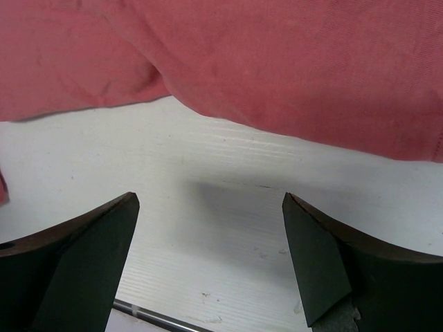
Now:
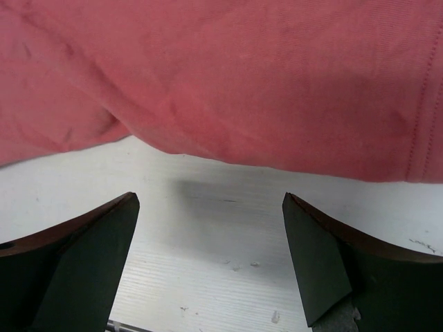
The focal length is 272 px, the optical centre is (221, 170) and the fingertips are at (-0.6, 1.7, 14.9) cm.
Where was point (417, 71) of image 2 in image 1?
out of view
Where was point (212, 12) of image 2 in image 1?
out of view
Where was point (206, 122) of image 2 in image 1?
[244, 85]
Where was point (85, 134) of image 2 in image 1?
[122, 89]
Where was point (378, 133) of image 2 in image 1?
[412, 111]
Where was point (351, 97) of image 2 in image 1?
[388, 73]
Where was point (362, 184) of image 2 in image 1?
[388, 161]
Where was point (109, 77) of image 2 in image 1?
[156, 32]
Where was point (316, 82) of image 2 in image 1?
[356, 56]
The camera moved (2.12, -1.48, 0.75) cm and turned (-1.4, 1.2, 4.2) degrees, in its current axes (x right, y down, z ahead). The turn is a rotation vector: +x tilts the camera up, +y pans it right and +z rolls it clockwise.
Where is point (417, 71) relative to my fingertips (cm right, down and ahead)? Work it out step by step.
Match in image 1: out of view, so can't triangulate
Depth by eye ≈ 12.0 cm
Right of the camera ≈ 8.8 cm
Down from the camera ≈ -4.4 cm
From the fingertips = (right, down, depth) - fingertips = (8.8, -4.4, 12.0) - (-0.6, 1.7, 14.9) = (9.4, -6.1, -2.9) cm
Between the fingers? no
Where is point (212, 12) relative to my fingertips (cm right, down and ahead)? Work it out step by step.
Match in image 1: out of view, so can't triangulate
Depth by eye ≈ 13.4 cm
Right of the camera = (x - centre x) · depth / focal length = (212 - 221) · 13.4 / 272 = -0.4 cm
Down from the camera = (y - centre y) · depth / focal length = (12 - 170) · 13.4 / 272 = -7.8 cm
From the fingertips = (right, down, depth) - fingertips = (-0.4, -7.8, 13.4) - (-0.6, 1.7, 14.9) = (0.2, -9.5, -1.5) cm
Between the fingers? no
